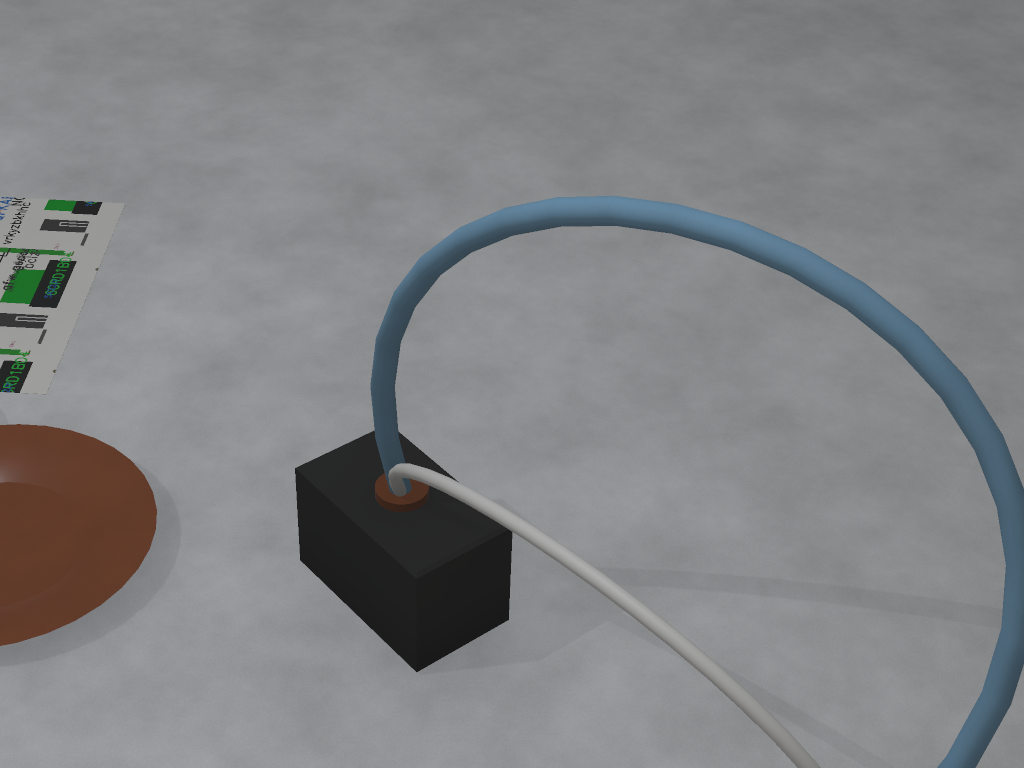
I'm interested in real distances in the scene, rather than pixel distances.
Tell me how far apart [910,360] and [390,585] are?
33.2 centimetres

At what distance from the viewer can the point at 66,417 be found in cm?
102.7

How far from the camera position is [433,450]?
3.327 ft

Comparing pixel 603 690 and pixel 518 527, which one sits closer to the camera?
pixel 518 527

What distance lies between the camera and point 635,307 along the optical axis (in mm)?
1132

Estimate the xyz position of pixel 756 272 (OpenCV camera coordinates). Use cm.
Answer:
(16.0, -7.3, 116.7)

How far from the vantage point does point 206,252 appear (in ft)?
3.83

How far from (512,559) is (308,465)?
0.12m

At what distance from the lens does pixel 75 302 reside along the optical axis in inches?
43.96

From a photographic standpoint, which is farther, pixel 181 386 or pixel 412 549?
pixel 181 386

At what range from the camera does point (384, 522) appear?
86.5 cm

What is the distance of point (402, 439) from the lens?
91.5 centimetres

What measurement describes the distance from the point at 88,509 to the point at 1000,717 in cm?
50.9

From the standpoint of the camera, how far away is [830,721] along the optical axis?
862mm

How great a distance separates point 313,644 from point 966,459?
1.285 ft

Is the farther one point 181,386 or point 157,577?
point 181,386

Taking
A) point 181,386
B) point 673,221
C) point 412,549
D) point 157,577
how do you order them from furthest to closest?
point 181,386, point 157,577, point 412,549, point 673,221

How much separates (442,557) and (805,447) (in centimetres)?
27.4

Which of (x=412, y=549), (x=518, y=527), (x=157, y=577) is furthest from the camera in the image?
(x=157, y=577)

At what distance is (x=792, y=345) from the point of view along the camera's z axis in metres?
1.10

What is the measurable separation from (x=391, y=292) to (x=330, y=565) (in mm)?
273

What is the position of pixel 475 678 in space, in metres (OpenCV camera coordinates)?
(-0.018, 0.145, 0.877)

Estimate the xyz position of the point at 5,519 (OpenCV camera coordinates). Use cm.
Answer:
(-27.0, 7.2, 95.2)
